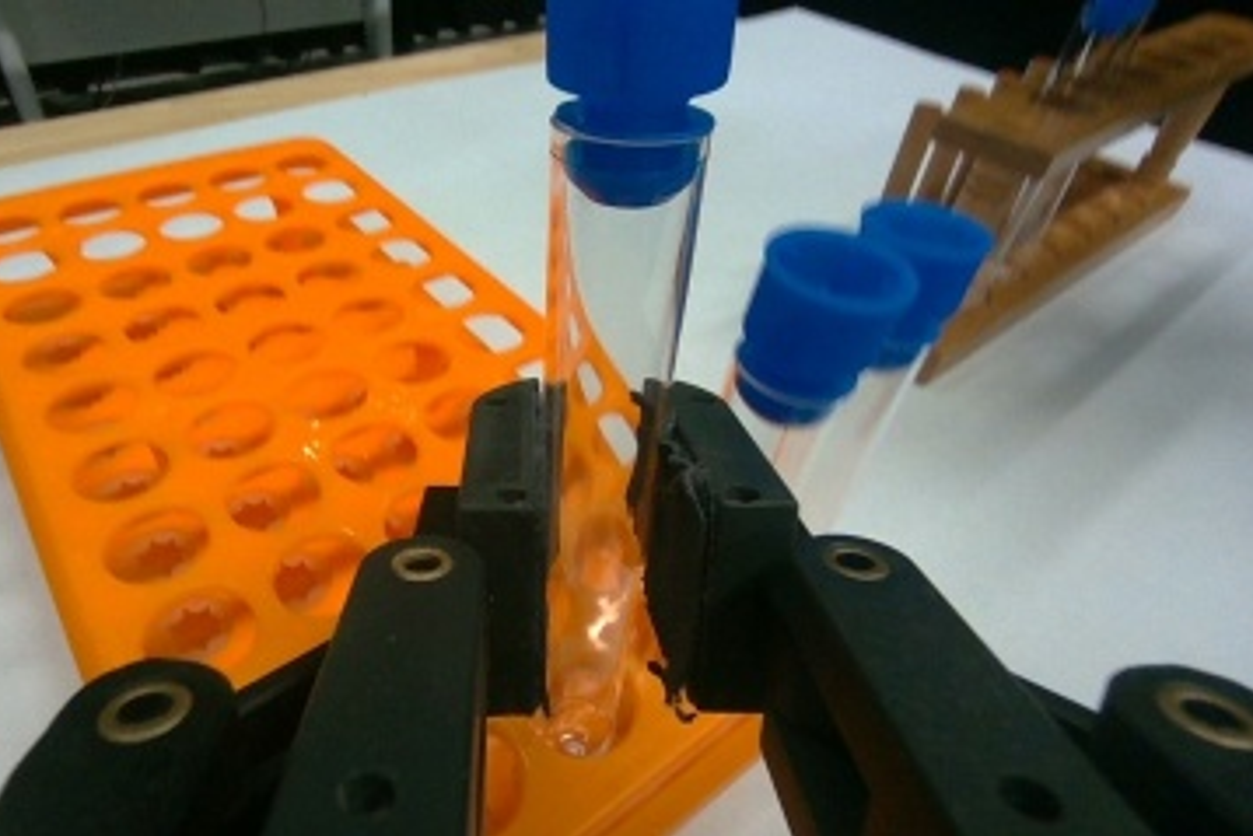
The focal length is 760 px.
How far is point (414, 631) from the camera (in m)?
0.063
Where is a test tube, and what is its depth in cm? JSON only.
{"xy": [925, 232], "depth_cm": 9.7}
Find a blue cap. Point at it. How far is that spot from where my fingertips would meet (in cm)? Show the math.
Where the fingertips would meet: at (586, 471), depth ≈ 11.4 cm
Blue cap: at (838, 288), depth ≈ 8.1 cm
Ahead = object depth - fingertip depth = 8.1 - 11.4 = -3.3 cm
Right of the fingertips ≈ 2.4 cm
Down from the fingertips ≈ -2.2 cm
Total distance = sqrt(ahead^2 + right^2 + down^2) = sqrt((-3.3)^2 + 2.4^2 + (-2.2)^2) = 4.6 cm
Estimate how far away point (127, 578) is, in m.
0.135
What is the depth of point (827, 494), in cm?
10.4
